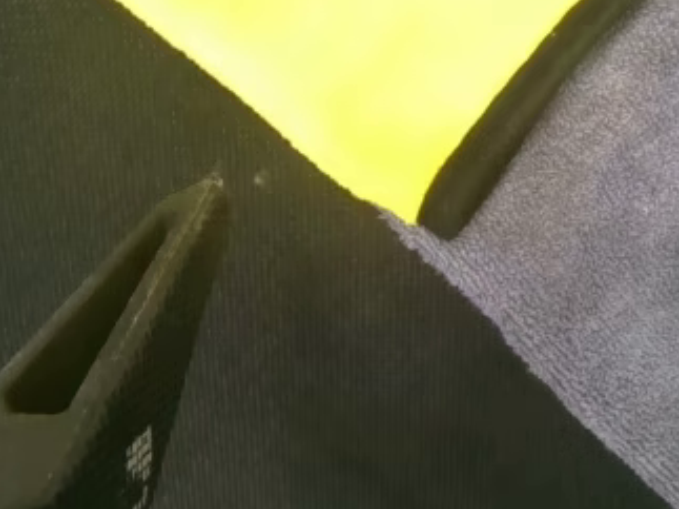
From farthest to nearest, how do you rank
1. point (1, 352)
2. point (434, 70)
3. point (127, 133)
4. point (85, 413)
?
point (1, 352) → point (127, 133) → point (434, 70) → point (85, 413)

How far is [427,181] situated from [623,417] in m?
0.089

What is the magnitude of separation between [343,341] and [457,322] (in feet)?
0.104

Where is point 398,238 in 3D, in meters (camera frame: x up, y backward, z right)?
(0.004, -0.181, 0.016)

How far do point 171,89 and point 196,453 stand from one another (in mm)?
103

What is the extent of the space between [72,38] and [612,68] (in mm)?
133

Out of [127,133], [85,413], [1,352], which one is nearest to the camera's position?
[85,413]

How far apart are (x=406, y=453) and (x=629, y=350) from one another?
0.070 meters

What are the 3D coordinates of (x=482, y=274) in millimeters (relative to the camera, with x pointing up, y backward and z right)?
(-5, -173, 37)

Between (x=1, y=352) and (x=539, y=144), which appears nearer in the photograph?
(x=539, y=144)

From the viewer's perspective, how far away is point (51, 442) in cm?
7.7

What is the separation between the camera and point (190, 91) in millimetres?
177

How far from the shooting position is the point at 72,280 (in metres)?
0.194

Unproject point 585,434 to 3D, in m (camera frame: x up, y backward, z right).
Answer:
(-0.052, -0.191, 0.071)

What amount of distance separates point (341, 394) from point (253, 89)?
0.088m

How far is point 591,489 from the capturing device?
196 millimetres

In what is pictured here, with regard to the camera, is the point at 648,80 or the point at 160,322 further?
the point at 648,80

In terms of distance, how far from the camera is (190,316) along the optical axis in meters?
0.111

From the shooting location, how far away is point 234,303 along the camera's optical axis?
0.191 metres

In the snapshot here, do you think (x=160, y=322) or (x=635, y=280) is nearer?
(x=160, y=322)

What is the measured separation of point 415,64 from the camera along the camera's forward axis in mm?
154

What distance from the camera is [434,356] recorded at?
7.47 inches

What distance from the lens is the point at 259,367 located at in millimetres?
195
